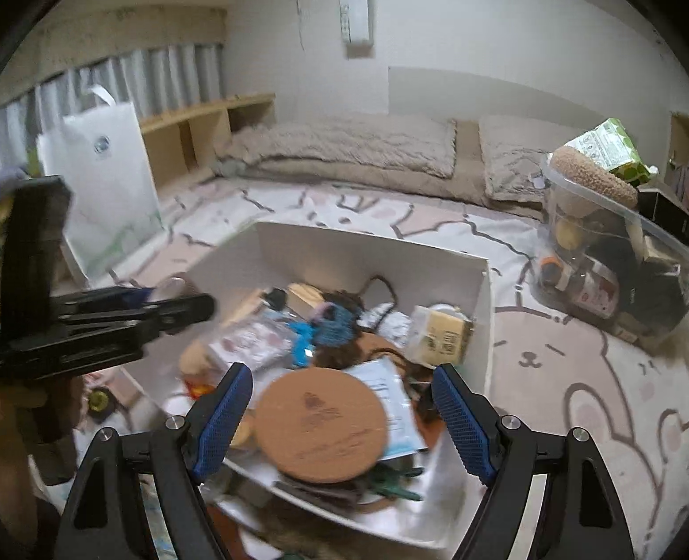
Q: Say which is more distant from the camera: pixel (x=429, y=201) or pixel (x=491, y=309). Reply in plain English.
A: Pixel (x=429, y=201).
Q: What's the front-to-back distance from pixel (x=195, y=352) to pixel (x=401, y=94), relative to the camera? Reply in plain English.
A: Estimated 67.7 cm.
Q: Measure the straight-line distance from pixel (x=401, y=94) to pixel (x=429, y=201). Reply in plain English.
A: The distance is about 60.2 cm.
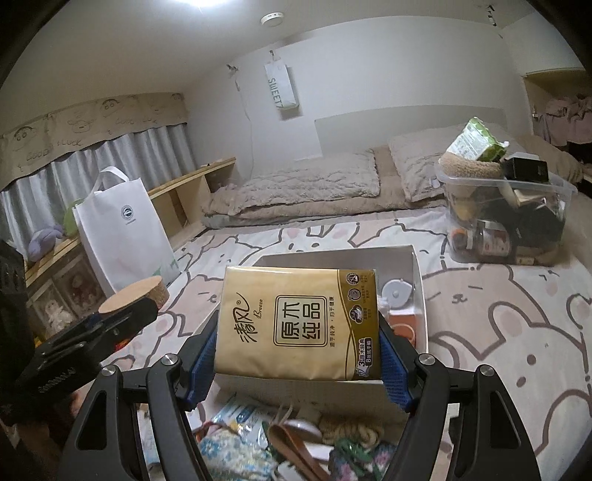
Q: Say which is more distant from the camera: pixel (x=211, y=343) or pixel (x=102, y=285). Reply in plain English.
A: Pixel (x=102, y=285).
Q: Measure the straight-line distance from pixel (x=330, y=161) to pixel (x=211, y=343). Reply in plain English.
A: The distance is about 107.2 cm.
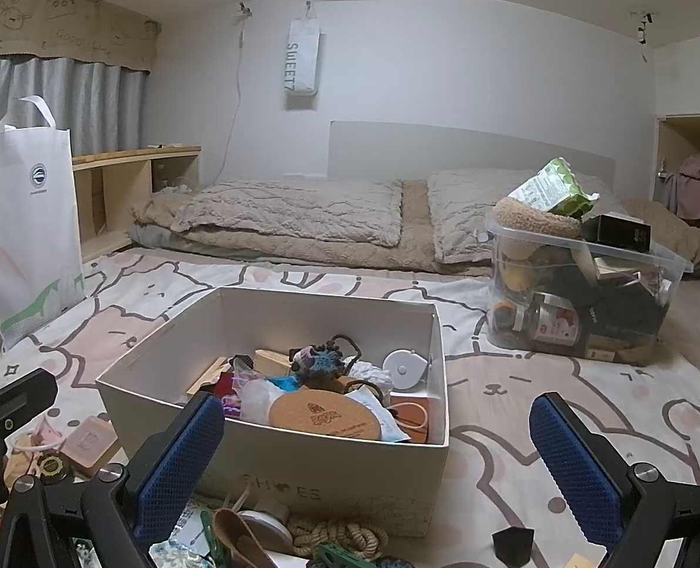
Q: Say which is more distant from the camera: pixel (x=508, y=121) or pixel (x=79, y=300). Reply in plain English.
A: Pixel (x=508, y=121).
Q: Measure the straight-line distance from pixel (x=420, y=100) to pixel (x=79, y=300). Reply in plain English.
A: The distance is about 123.7 cm.
